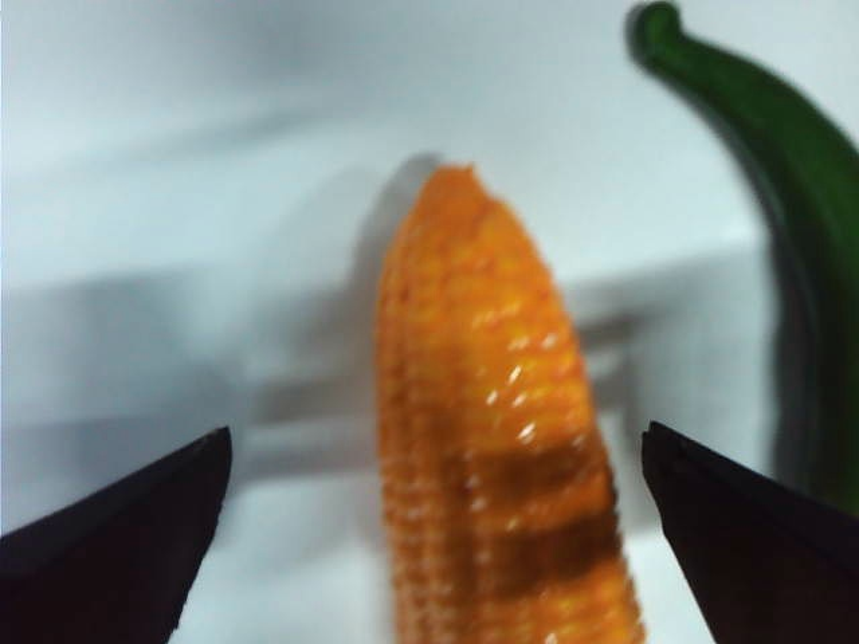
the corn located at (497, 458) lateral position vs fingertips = right 1 centimetre
